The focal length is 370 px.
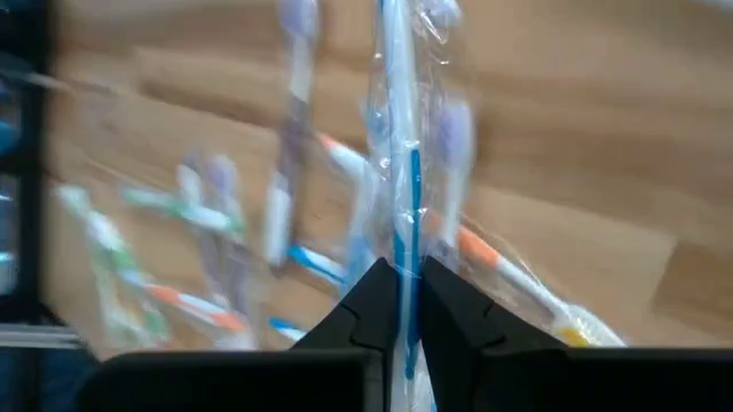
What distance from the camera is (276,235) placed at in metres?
0.254

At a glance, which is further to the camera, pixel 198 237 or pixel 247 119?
pixel 198 237

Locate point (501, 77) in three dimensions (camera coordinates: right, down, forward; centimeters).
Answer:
(5.8, -5.9, 17.0)

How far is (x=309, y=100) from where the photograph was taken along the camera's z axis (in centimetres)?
23.4

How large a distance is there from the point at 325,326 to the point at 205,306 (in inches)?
11.01

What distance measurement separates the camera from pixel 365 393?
0.036m

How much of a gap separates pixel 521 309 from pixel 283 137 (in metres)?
0.176

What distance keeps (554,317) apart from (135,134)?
0.385m

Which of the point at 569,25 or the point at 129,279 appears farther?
the point at 129,279

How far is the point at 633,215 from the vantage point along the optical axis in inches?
5.74

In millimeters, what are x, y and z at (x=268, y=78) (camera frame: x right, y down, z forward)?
(-72, -87, 254)

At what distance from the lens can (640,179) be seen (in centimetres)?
14.4

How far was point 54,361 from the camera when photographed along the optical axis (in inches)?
20.58

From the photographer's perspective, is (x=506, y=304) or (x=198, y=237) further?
(x=198, y=237)

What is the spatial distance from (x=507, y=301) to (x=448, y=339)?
0.112 metres

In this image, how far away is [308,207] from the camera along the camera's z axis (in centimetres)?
23.9

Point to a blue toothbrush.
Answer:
(400,196)

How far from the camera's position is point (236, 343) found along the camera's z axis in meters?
0.278
